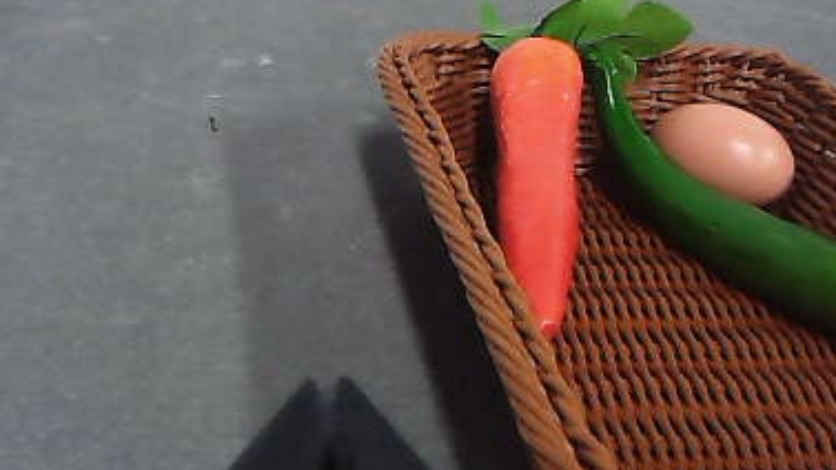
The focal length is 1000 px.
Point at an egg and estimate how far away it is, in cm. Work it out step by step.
Position in the image: (728, 149)
Edge pixels: (666, 114), (790, 182)
Size in the image = sqrt((790 - 666)^2 + (182 - 114)^2) = 141 px
Real size: about 5.7 cm
Distance from the camera = focal length * real size / size in the image = 1000 * 5.7 / 141 = 40.4 cm
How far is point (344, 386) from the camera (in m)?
0.33
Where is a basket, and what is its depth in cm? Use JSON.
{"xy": [491, 300], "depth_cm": 27.4}
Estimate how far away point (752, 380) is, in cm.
33.4
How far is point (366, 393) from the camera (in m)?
0.33
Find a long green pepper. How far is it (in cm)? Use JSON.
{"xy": [746, 242], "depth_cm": 37.1}
